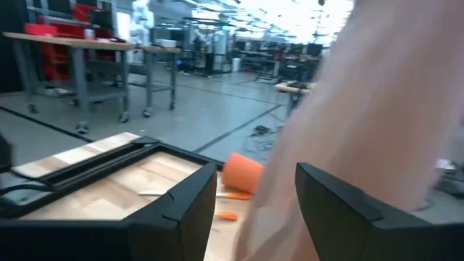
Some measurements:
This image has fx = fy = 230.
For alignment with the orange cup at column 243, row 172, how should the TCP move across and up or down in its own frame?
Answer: It's 0.9 cm right and 20.6 cm down.
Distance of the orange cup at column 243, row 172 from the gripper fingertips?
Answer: Close to 40.6 cm.
